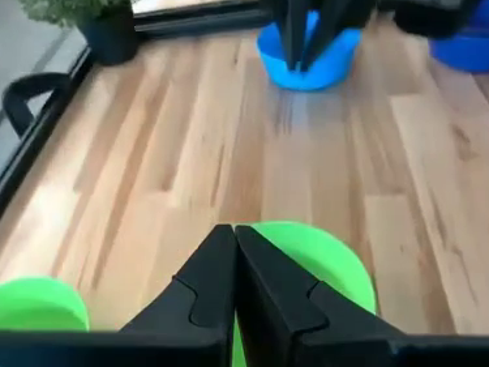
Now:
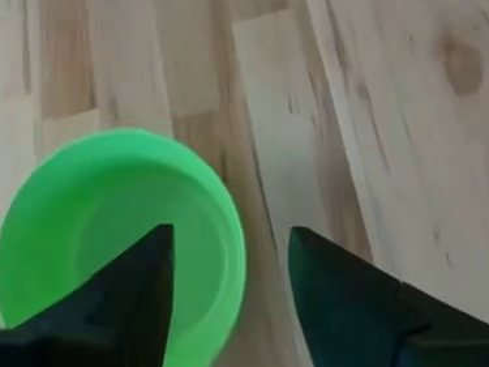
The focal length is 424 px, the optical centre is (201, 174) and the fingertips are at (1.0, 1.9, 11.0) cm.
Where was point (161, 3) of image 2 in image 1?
[315, 175]
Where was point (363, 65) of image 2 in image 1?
[457, 237]
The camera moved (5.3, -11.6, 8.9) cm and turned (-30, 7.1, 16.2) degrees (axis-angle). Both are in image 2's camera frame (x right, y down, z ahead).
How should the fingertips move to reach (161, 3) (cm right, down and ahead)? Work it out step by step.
Same point in image 1: (315, 175)
Lens distortion: small
Corrected for the turn = (315, 175) rotated by (30, -7.1, -16.2) degrees = (234, -95)
Shift in y = -95 - 3 = -98 px
Pixels from centre = -95 - 174 = -269 px
Depth = (focal length · move down - pixels from centre · move ahead) / shift = (424 · (-11.6) - (-269) · 8.9) / (-98) = (-4918.4 - (-2394.1)) / (-98) = -2524.3 / (-98) = 25.8 cm
Right of the camera = (x - centre x) · depth / focal length = (161 - 201) · 25.8 / 424 = -2.4 cm
Down from the camera = (y - centre y) · depth / focal length = (3 - 174) · 25.8 / 424 = -10.4 cm
From the fingertips = (right, down, depth) - fingertips = (-2.4, -10.4, 25.8) - (1.0, 1.9, 11.0) = (-3.4, -12.3, 14.8) cm
Between the fingers? no
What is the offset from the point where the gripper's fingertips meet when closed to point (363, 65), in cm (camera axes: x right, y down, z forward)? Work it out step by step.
Same point in image 1: (457, 237)
Lens distortion: small
Corrected for the turn = (457, 237) rotated by (30, -7.1, -16.2) degrees = (387, -60)
Shift in y = -60 - 65 = -125 px
Pixels from centre = -60 - 174 = -234 px
Depth = (focal length · move down - pixels from centre · move ahead) / shift = (424 · (-11.6) - (-234) · 8.9) / (-125) = (-4918.4 - (-2082.6)) / (-125) = -2835.8 / (-125) = 22.7 cm
Right of the camera = (x - centre x) · depth / focal length = (363 - 201) · 22.7 / 424 = 8.7 cm
Down from the camera = (y - centre y) · depth / focal length = (65 - 174) · 22.7 / 424 = -5.8 cm
From the fingertips = (right, down, depth) - fingertips = (8.7, -5.8, 22.7) - (1.0, 1.9, 11.0) = (7.7, -7.7, 11.7) cm
Between the fingers? no
